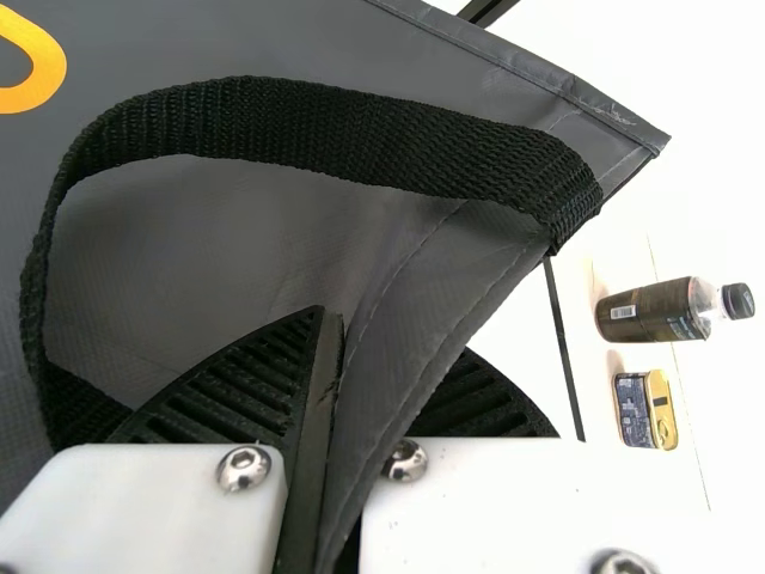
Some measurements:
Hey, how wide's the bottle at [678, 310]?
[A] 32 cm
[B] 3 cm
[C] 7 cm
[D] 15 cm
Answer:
C
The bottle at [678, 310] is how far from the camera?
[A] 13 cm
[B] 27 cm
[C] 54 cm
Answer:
C
